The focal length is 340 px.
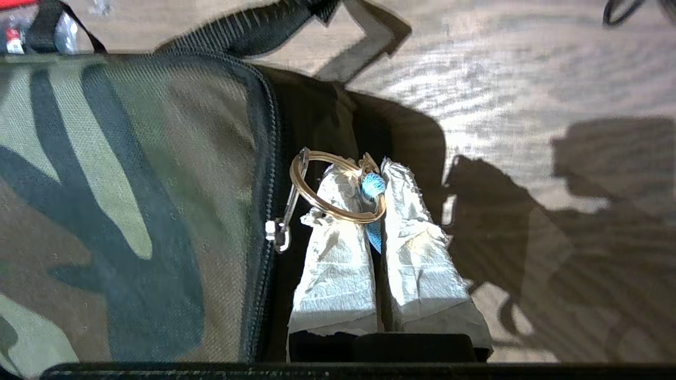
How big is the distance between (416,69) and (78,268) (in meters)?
0.23

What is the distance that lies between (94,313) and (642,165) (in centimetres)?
29.8

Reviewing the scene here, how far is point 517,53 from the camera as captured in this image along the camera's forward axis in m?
0.21

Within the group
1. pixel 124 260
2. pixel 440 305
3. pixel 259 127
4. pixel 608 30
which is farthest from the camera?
pixel 608 30

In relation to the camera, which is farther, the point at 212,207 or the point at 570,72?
the point at 570,72

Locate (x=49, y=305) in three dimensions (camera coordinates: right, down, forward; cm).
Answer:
(-14.4, 5.6, 16.8)

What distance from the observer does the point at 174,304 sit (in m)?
0.13

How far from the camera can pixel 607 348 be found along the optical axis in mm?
212

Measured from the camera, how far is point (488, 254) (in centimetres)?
24.0

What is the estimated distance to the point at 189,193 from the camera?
12.7 cm

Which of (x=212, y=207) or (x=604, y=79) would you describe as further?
(x=604, y=79)

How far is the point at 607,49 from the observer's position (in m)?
0.20

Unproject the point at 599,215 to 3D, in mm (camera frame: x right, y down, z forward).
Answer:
(158, 15, 208)

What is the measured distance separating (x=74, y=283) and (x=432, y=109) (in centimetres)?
23.1

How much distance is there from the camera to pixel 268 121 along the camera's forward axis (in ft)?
0.38

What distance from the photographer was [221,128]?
11.9 cm

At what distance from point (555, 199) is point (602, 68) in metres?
0.08

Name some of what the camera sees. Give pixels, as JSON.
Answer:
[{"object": "brass key ring", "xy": [338, 190]}, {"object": "zip slider", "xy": [278, 235]}]
